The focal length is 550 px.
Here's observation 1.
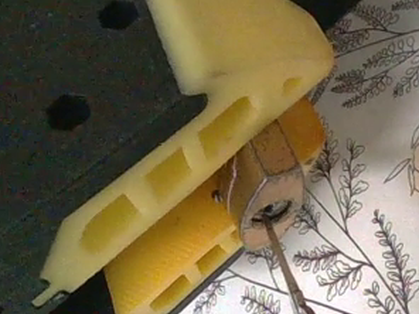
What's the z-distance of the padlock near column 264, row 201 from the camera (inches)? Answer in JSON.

{"result_in": 4.0}

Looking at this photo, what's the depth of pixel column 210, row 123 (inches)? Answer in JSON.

{"result_in": 3.7}

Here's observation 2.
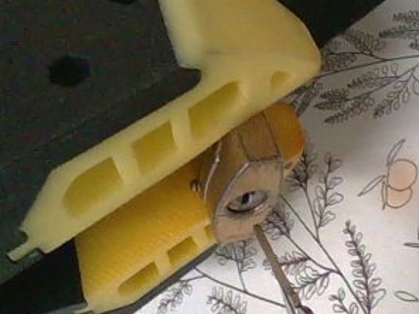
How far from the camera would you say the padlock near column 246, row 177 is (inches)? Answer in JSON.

{"result_in": 4.1}

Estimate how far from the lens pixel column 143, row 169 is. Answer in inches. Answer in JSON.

{"result_in": 3.8}

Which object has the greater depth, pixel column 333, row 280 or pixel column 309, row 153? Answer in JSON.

{"result": "pixel column 309, row 153"}

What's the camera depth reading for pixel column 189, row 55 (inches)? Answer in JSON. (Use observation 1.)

{"result_in": 3.2}

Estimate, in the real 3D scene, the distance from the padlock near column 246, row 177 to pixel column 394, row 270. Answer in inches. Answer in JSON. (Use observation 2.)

{"result_in": 2.1}

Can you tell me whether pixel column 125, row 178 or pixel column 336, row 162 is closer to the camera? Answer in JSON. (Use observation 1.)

{"result": "pixel column 125, row 178"}

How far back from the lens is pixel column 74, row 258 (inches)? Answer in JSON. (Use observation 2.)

{"result_in": 4.8}

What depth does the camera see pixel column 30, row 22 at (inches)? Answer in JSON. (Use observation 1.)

{"result_in": 3.4}

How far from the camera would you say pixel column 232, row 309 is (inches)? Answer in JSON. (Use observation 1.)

{"result_in": 7.0}

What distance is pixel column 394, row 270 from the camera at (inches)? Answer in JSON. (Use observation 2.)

{"result_in": 5.2}

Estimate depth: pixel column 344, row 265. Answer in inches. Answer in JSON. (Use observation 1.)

{"result_in": 5.7}

